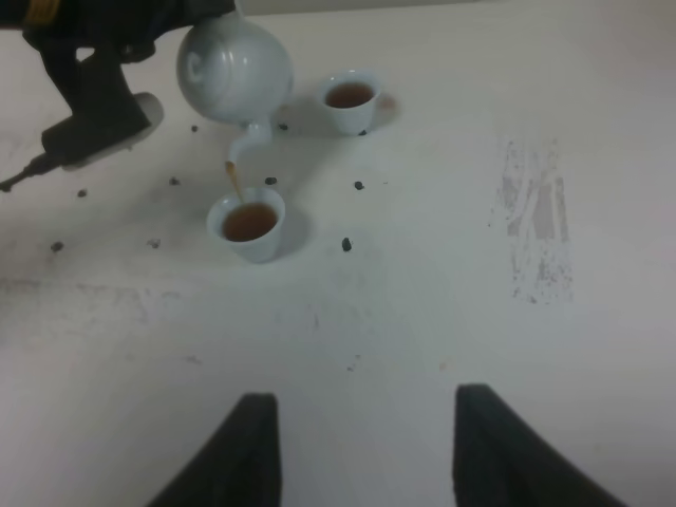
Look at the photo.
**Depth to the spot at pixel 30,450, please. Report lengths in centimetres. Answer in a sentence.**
I'd estimate 41 cm.

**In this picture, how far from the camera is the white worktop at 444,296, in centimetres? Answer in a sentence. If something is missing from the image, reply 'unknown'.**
The camera is 44 cm from the white worktop at 444,296.

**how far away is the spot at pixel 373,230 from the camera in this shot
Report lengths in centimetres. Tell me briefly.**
Somewhere near 49 cm.

